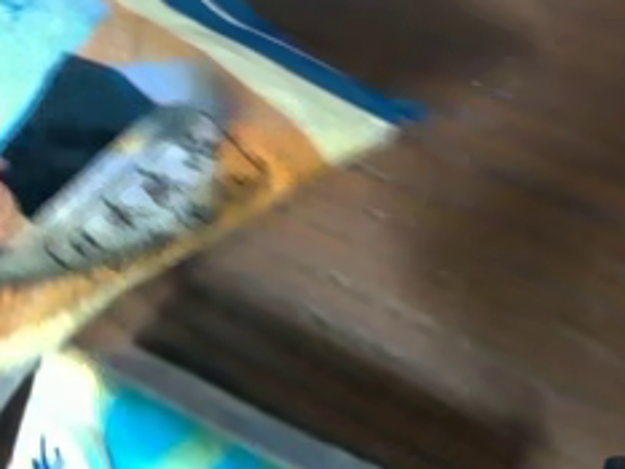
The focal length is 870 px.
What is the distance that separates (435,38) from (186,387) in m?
0.07

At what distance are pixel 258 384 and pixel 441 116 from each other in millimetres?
57

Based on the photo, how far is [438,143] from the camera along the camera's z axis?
0.15 meters

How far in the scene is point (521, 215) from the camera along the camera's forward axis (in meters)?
0.14

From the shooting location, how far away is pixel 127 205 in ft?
0.35

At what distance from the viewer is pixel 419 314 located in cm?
14.7

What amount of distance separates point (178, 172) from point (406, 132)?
0.171 ft

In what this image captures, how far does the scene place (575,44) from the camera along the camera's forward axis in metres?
0.14

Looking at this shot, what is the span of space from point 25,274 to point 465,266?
0.07 metres

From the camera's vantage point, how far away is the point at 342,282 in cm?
15.1

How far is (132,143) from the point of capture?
0.11 m

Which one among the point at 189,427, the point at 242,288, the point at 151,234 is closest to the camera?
the point at 151,234

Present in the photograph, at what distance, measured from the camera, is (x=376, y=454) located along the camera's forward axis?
148 millimetres

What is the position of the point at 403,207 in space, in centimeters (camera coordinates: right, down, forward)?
(1.5, -0.5, 14.8)

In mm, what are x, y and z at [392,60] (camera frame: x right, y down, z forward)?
(14, -30, 149)

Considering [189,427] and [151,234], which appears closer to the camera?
[151,234]

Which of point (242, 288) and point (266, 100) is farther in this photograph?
point (242, 288)

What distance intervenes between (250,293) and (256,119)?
5.2cm

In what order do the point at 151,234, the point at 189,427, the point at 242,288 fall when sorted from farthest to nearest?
the point at 242,288, the point at 189,427, the point at 151,234

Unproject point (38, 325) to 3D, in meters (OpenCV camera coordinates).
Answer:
(-0.040, 0.013, 0.126)

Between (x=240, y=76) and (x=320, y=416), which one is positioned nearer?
(x=240, y=76)

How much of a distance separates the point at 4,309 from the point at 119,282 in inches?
0.61

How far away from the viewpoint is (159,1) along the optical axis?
121mm
